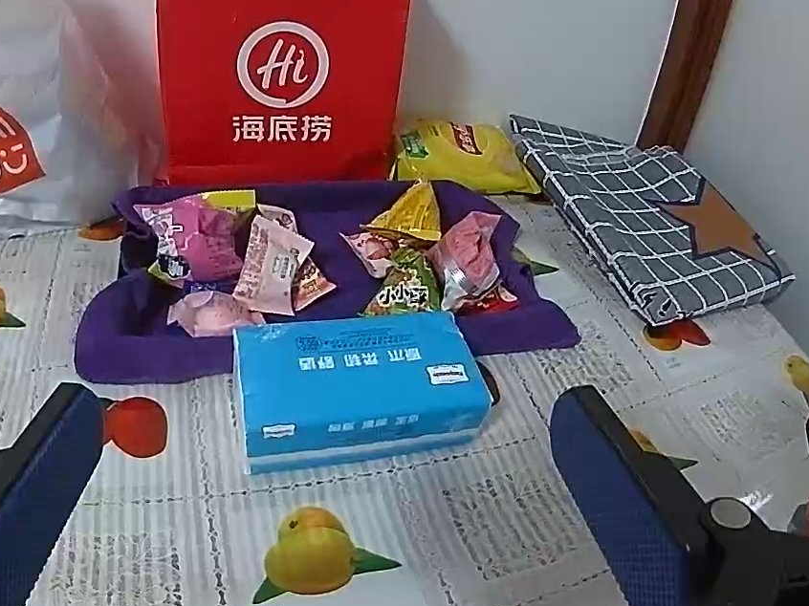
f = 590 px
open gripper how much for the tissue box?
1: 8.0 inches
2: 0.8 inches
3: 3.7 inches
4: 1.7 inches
3: 3.7 inches
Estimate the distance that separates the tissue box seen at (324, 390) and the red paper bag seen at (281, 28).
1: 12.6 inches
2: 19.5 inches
1: 12.6 inches
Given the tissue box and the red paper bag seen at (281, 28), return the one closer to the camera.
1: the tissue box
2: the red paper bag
1: the tissue box
